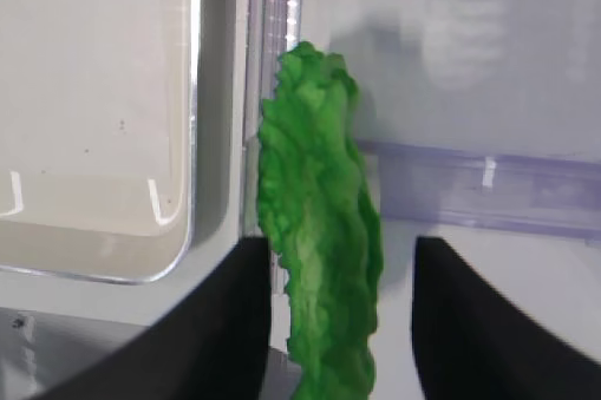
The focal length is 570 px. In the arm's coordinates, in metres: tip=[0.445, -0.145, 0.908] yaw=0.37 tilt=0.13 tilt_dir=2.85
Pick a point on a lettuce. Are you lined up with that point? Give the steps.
Lettuce: pixel (321, 282)
Going straight down, the gripper lands at: (357, 190)
Error right in the image ≈ -0.009 m
Error up in the image ≈ -0.024 m
Image right, in the arm's axes = (cos(yaw), sin(yaw)) = (cos(0.37), sin(0.37)) = (0.932, 0.362)
Image up, in the arm's axes = (-sin(yaw), cos(yaw)) = (-0.362, 0.932)
Move = error right * image right + error up * image up = -0.009 * (0.932, 0.362) + (-0.024) * (-0.362, 0.932) = (0.000, -0.026) m
Goal = tip + move = (0.445, -0.145) + (0.000, -0.026) = (0.445, -0.171) m
Length of the move = sqrt(0.000^2 + (-0.026)^2) = 0.026 m
Lined up (within 0.02 m)? 0.026 >= 0.02, so no
